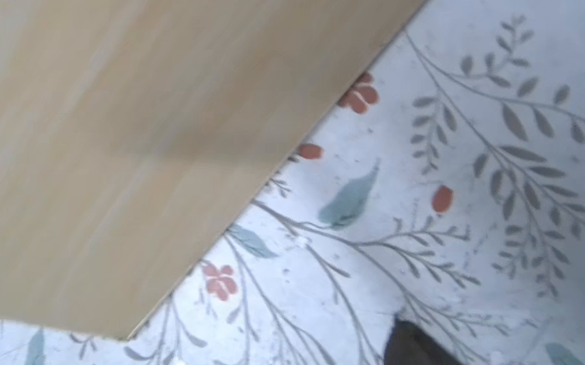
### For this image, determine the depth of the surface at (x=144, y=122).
Roughly 13 centimetres.

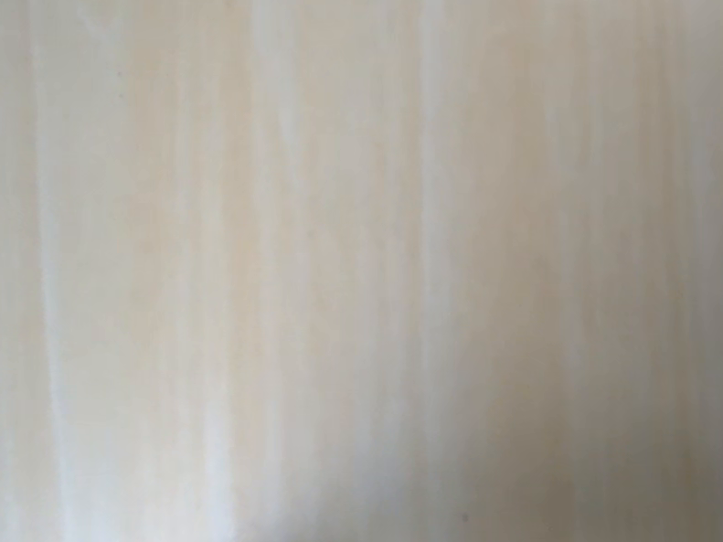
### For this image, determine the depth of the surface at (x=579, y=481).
Roughly 8 centimetres.

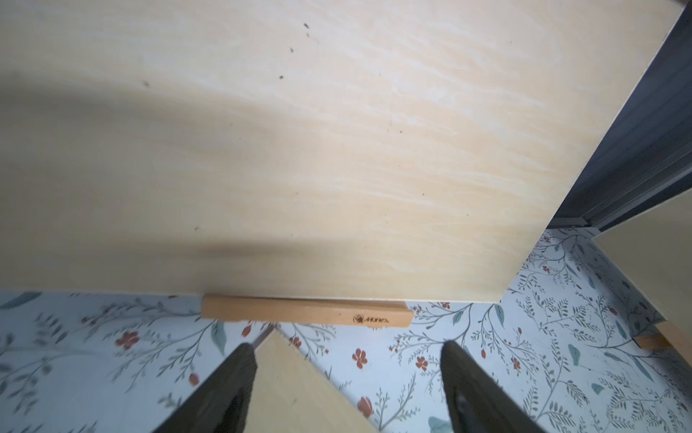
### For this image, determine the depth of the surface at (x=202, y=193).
Roughly 16 centimetres.

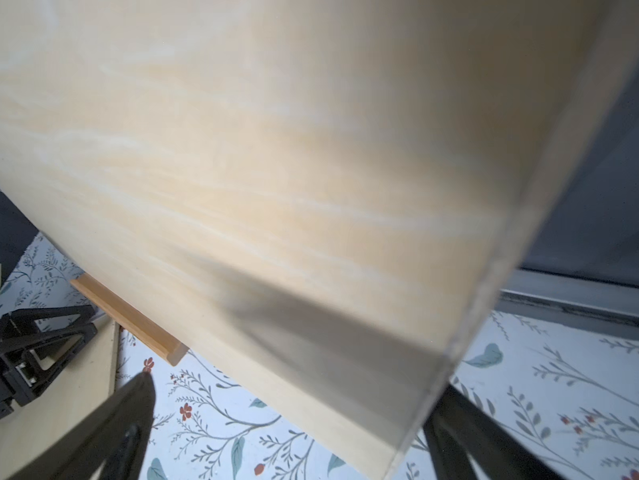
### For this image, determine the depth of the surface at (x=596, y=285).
Roughly 23 centimetres.

